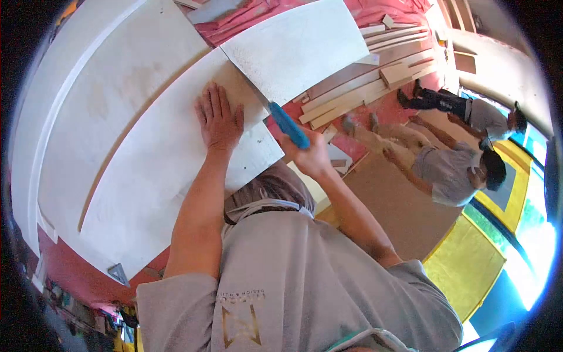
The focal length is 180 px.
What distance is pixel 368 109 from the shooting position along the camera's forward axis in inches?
59.61

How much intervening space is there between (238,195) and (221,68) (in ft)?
1.34

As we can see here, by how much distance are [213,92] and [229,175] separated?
0.27 metres

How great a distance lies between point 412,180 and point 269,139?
3.419 feet

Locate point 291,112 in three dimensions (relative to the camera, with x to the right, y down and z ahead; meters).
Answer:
(0.067, -0.520, 1.283)

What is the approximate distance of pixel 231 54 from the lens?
370 millimetres

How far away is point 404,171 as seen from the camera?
3.512 ft

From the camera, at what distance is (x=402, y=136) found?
1.42 m

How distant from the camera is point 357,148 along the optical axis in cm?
169.8

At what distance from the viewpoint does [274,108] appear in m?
0.36

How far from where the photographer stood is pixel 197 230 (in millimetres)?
270

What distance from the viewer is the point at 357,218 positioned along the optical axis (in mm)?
371

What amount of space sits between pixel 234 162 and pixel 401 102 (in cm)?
199.2

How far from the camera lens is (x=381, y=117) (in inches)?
62.35

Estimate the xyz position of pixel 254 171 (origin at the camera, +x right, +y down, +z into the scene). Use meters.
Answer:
(-0.092, -0.035, 0.597)

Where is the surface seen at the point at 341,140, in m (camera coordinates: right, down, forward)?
(0.557, -0.392, 1.617)

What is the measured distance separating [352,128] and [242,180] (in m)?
1.35
